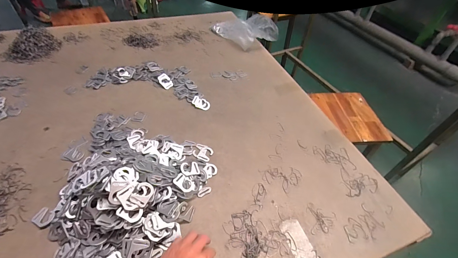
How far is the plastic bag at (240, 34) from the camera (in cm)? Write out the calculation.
Edges: (218, 35), (274, 22)
Actual span ≈ 25.3 cm
Apparent span = √((274 − 218)² + (35 − 22)²) = 57 px
Focal length ≈ 230 px
Depth = focal length × actual span / apparent span = 230 × 25.3 / 57 = 102.1 cm
